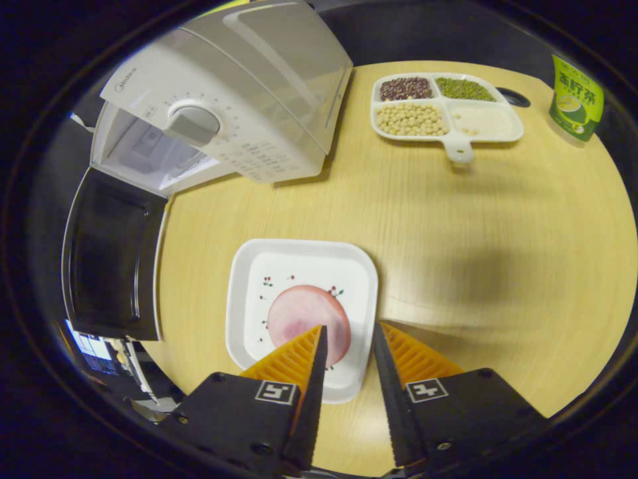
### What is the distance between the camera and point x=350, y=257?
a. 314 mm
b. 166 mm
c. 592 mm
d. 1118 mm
b

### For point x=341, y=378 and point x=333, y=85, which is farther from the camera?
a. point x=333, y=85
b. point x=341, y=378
a

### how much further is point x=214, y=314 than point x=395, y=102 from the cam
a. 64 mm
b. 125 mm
a

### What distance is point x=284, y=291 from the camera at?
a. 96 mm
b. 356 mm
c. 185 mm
c

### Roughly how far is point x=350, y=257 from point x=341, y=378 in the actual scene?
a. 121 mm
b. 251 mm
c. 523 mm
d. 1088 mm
a

